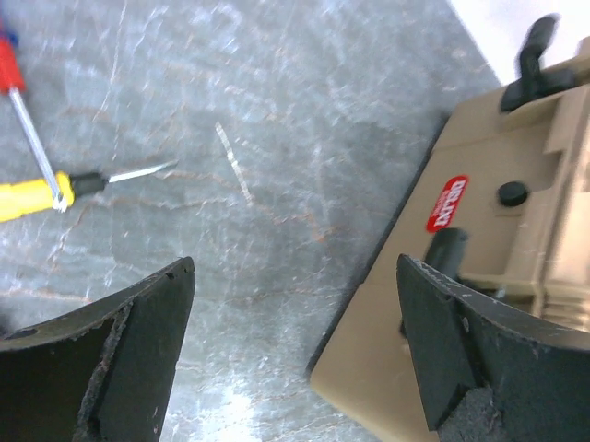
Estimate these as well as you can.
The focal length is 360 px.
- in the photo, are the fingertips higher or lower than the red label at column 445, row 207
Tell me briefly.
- The fingertips are lower in the photo.
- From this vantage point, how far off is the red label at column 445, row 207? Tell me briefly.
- About 13.7 inches from the camera.
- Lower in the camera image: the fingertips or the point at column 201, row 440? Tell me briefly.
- The point at column 201, row 440 is lower in the camera image.
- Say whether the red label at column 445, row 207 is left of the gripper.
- No
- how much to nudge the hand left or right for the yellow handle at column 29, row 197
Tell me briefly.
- Best guess: 5.7 inches to the left.
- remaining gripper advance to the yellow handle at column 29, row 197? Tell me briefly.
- 2.2 inches forward.
